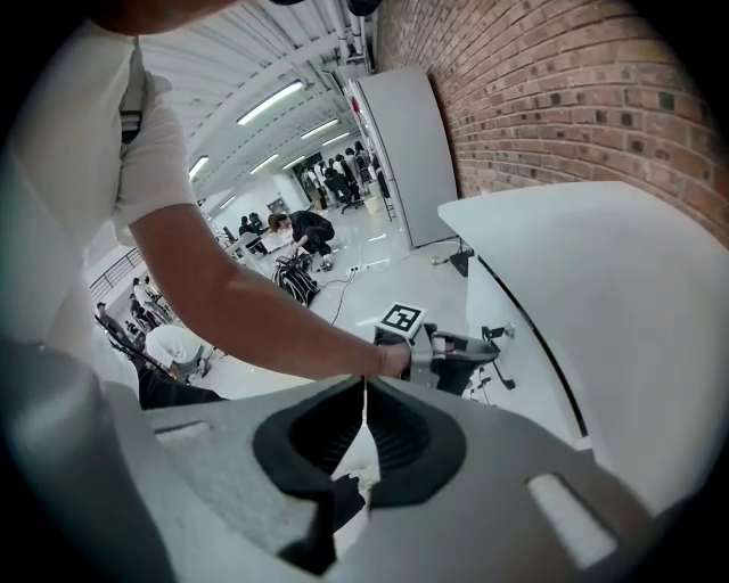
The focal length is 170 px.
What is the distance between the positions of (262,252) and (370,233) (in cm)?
331.0

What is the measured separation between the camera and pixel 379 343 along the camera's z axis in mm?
284

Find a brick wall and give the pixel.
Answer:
(568, 104)

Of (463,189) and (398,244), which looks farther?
(398,244)

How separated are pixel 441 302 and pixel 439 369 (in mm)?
896

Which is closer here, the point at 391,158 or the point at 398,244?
the point at 391,158

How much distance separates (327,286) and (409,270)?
808mm

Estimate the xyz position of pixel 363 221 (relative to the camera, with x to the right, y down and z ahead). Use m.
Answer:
(-0.069, -1.187, 2.909)

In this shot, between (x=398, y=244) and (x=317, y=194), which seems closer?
(x=398, y=244)

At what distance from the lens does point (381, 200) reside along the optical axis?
329.8 centimetres

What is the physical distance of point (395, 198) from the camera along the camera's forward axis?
1.336 meters

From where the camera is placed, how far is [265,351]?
6.67 inches

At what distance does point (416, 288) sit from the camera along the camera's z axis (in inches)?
47.69

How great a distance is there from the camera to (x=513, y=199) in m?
0.204

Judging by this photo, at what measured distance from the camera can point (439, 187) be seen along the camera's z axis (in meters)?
1.247

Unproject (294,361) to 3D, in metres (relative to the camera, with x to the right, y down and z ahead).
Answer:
(-0.087, 0.087, 0.185)

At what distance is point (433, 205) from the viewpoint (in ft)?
4.428

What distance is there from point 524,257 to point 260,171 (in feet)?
22.140
